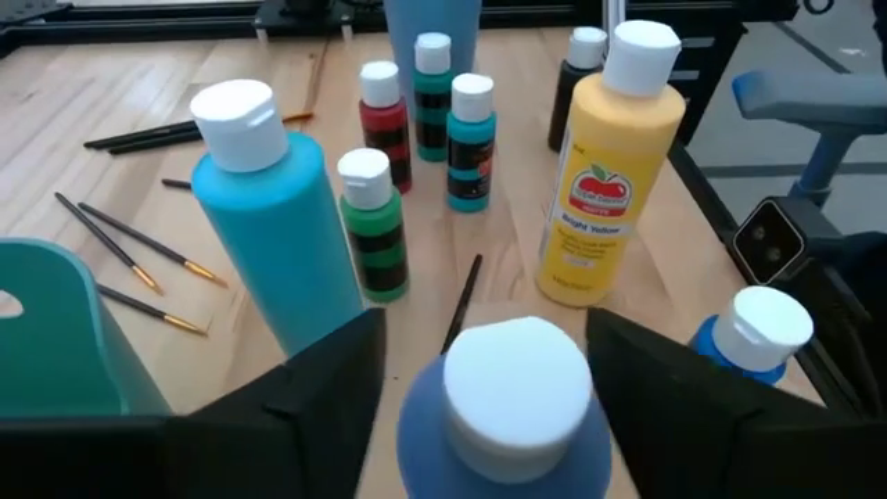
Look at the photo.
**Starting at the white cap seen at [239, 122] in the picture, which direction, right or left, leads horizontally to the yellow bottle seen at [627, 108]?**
right

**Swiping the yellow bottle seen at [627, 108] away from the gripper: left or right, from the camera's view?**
right

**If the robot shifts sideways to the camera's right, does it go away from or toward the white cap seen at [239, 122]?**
away from

